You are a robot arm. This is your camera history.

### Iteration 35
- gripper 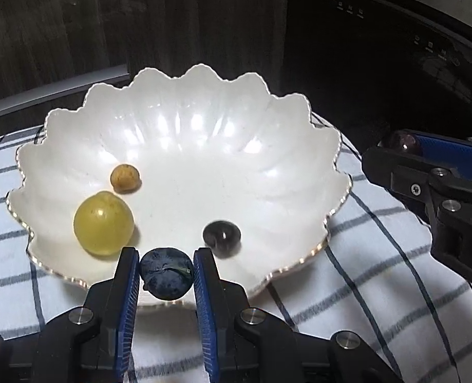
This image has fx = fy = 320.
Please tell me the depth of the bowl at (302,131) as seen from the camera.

Around 301 mm.

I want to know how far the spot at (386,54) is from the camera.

Around 499 mm.


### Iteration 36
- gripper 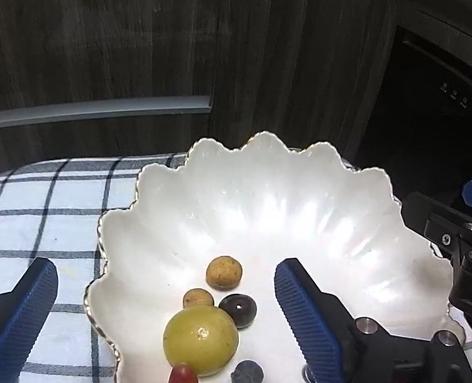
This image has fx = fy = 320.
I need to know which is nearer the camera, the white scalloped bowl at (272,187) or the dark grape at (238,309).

The dark grape.

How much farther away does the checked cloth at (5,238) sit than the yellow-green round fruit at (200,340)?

Around 66 mm.

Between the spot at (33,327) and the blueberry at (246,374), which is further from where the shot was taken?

The blueberry at (246,374).

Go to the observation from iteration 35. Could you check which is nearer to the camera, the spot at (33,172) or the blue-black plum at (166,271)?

The blue-black plum at (166,271).

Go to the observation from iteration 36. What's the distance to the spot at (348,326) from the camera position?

Around 80 mm.

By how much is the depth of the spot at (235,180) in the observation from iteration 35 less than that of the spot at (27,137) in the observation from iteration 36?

221 mm.

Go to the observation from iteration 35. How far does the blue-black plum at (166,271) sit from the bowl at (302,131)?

Around 227 mm.

